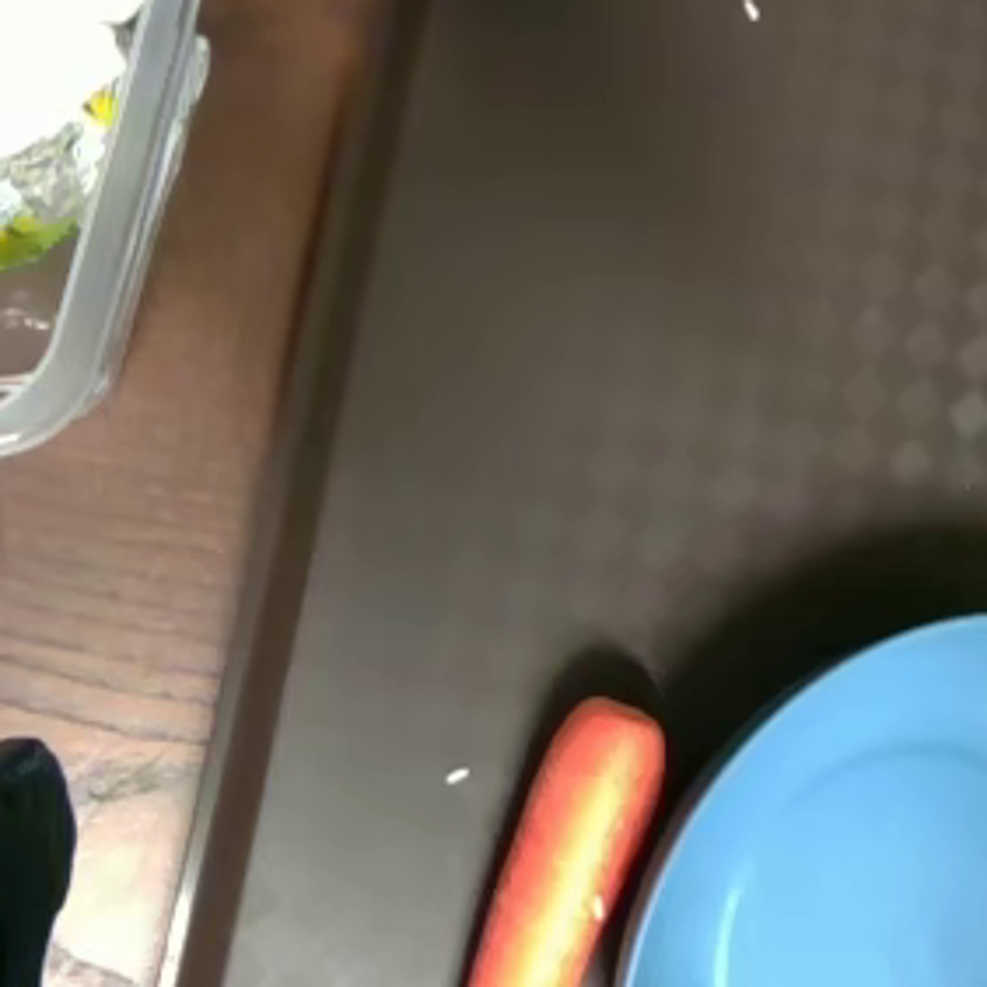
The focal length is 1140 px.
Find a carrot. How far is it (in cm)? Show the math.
Pixel: (596, 789)
Edge pixels: (508, 853), (612, 895)
Span in the image = √((612 - 508)² + (895 - 853)²) = 112 px
Real span ≈ 2.7 cm
Distance from the camera = focal length · real span / span in the image = 1140 · 2.7 / 112 = 27.5 cm
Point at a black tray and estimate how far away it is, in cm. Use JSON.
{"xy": [743, 397], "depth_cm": 32.0}
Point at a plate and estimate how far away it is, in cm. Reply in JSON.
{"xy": [845, 908], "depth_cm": 31.2}
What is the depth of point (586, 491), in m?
0.307
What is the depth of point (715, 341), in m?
0.319
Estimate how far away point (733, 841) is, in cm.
29.9
